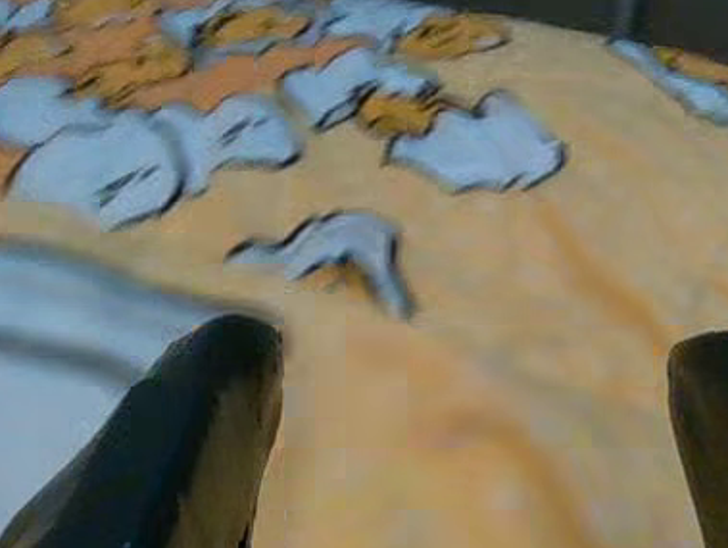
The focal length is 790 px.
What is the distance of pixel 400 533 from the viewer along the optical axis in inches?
9.28

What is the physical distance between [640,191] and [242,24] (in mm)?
462

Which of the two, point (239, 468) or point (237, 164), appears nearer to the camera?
point (239, 468)

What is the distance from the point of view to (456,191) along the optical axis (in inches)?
18.83

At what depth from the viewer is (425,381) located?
268 millimetres

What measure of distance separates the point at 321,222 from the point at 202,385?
1.221ft

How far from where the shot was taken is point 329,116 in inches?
22.65

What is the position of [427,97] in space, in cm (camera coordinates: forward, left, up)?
(59.6, -4.9, 13.3)

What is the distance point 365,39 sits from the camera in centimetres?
71.8

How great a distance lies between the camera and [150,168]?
52.3 centimetres

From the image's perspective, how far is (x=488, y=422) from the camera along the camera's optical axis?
258 millimetres

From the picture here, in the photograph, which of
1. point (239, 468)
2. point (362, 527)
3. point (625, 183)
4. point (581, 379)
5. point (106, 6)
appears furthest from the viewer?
point (106, 6)

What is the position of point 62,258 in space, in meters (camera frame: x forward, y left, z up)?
(0.291, 0.107, 0.005)

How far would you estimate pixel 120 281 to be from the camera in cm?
29.0

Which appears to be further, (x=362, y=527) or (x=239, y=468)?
(x=362, y=527)

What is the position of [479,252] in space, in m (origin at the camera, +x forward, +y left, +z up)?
(0.424, -0.063, 0.011)

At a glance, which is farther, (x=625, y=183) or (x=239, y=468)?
(x=625, y=183)

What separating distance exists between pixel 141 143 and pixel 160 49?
8.47 inches

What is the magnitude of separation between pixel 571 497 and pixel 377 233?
0.737ft

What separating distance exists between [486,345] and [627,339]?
67 millimetres

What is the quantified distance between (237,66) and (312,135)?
166mm

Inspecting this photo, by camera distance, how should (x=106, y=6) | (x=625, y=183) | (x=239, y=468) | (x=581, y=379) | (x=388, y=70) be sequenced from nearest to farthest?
(x=239, y=468), (x=581, y=379), (x=625, y=183), (x=388, y=70), (x=106, y=6)

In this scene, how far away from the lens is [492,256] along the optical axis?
16.55 inches
